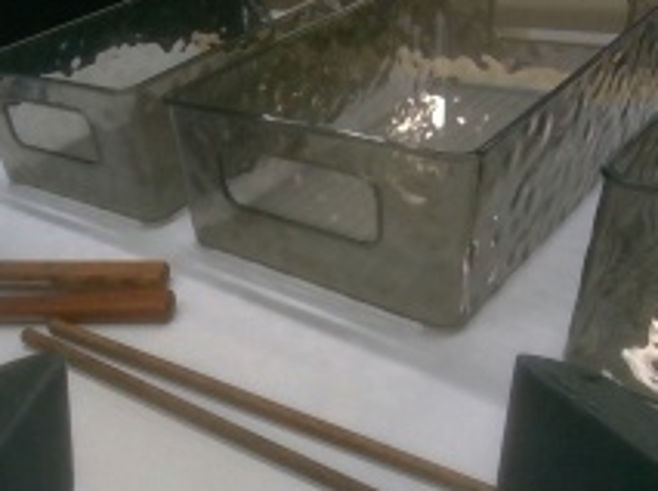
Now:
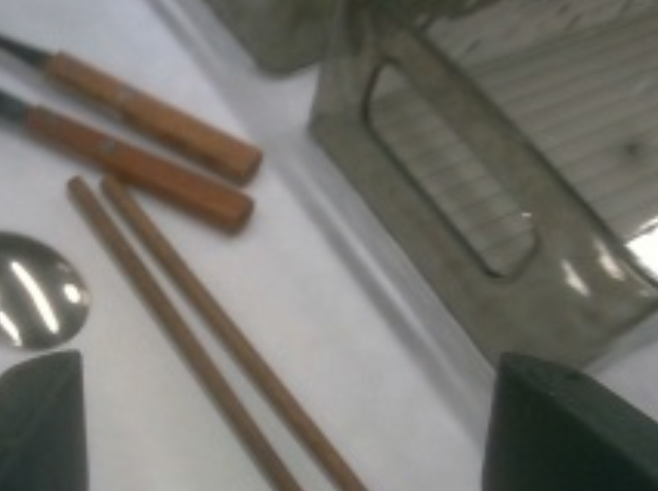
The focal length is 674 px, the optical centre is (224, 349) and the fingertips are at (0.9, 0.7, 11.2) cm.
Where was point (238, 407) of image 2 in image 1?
[217, 420]
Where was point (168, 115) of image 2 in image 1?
[84, 267]
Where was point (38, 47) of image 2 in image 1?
out of view
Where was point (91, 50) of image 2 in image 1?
[12, 256]
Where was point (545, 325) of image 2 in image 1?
[421, 248]
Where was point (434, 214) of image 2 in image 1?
[315, 233]
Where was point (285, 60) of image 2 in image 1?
[163, 210]
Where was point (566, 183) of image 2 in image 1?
[379, 142]
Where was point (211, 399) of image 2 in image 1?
[192, 426]
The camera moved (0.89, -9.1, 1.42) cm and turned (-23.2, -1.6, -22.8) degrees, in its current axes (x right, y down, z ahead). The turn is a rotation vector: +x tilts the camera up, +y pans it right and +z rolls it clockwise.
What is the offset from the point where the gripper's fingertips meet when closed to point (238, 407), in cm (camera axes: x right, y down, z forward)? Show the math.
Match in image 1: (217, 420)
Lens distortion: small
With the camera's turn undone = (217, 420) rotated by (23.2, 1.6, 22.8) degrees = (263, 143)
Parallax in y = 143 - 407 = -264 px
Pixels from centre = 143 - 349 = -206 px
Depth = (focal length * move down - pixels from centre * move ahead) / parallax = (674 * (-9.1) - (-206) * 1.42) / (-264) = (-6133.4 - (-292.52)) / (-264) = -5840.88 / (-264) = 22.1 cm
Right of the camera = (x - centre x) * depth / focal length = (238 - 224) * 22.1 / 674 = 0.5 cm
Down from the camera = (y - centre y) * depth / focal length = (407 - 349) * 22.1 / 674 = 1.9 cm
Offset = (right, down, depth) - fingertips = (0.5, 1.9, 22.1) - (0.9, 0.7, 11.2) = (-0.4, 1.2, 10.9) cm
Would closing now pinch that exact spot? no
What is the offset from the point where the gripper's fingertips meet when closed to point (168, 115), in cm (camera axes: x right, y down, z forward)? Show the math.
Match in image 1: (84, 267)
Lens distortion: small
With the camera's turn undone = (84, 267) rotated by (23.2, 1.6, 22.8) degrees = (191, -89)
Parallax in y = -89 - 115 = -204 px
Pixels from centre = -89 - 349 = -438 px
Depth = (focal length * move down - pixels from centre * move ahead) / parallax = (674 * (-9.1) - (-438) * 1.42) / (-204) = (-6133.4 - (-621.96)) / (-204) = -5511.44 / (-204) = 27.0 cm
Right of the camera = (x - centre x) * depth / focal length = (168 - 224) * 27.0 / 674 = -2.2 cm
Down from the camera = (y - centre y) * depth / focal length = (115 - 349) * 27.0 / 674 = -9.4 cm
Offset = (right, down, depth) - fingertips = (-2.2, -9.4, 27.0) - (0.9, 0.7, 11.2) = (-3.1, -10.1, 15.8) cm
Would closing now pinch that exact spot? no
